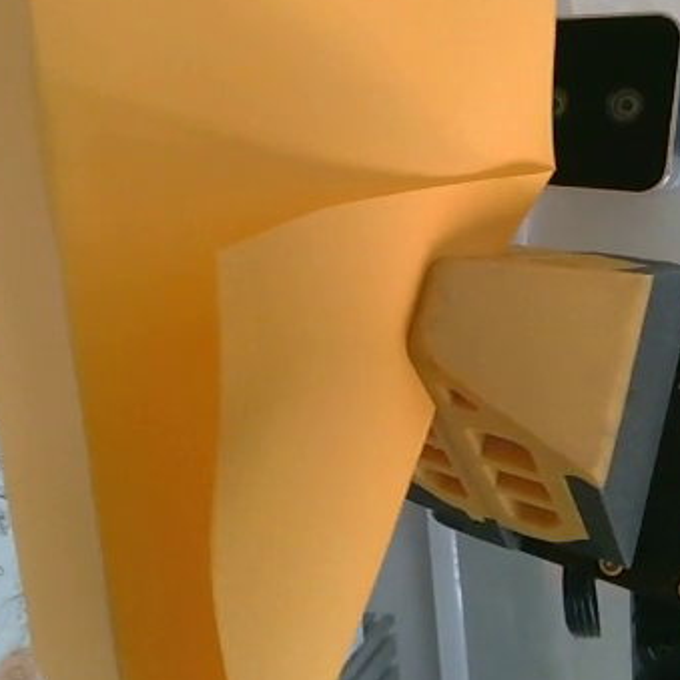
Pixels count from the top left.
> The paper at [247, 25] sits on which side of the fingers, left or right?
Left.
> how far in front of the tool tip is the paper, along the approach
25 millimeters.
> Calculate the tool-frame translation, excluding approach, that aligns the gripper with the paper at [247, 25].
10 millimeters to the left, 59 millimeters up.
